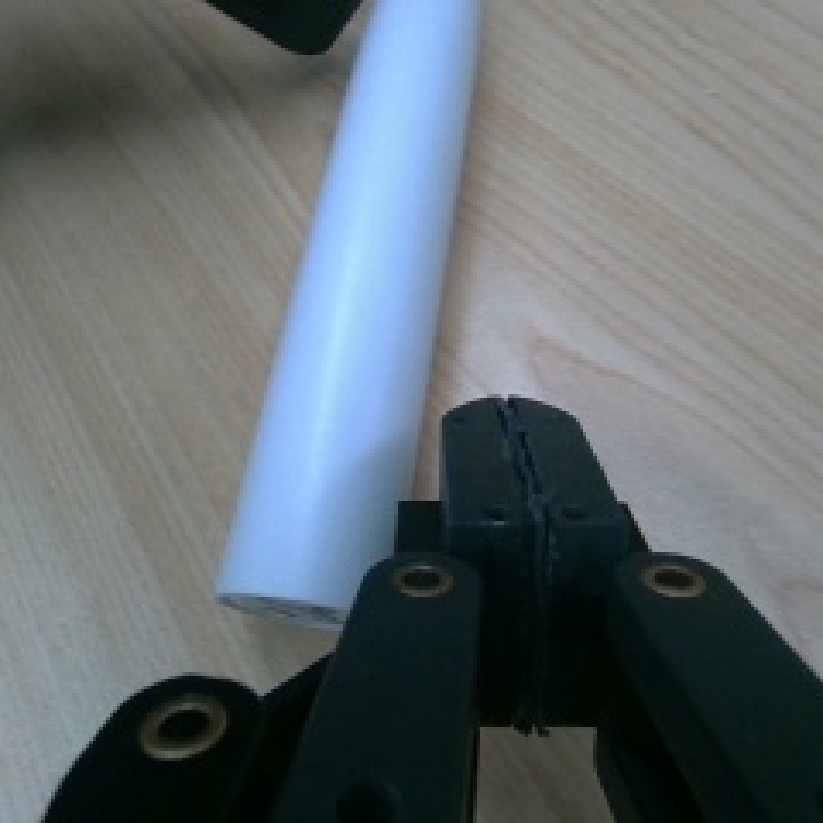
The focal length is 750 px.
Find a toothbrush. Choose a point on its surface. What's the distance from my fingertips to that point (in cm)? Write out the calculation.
Where the fingertips would meet: at (499, 468), depth ≈ 11.2 cm
Toothbrush: at (378, 293), depth ≈ 12.0 cm
Ahead = object depth − fingertip depth = 12.0 − 11.2 = 0.8 cm
Right of the fingertips ≈ -1.9 cm
Down from the fingertips ≈ -2.8 cm
Distance = √(ahead² + right² + down²) = √(0.8² + (-1.9)² + (-2.8)²) = 3.5 cm
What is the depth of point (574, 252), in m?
0.142
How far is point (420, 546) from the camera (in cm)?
8.5
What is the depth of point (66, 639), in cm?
12.5
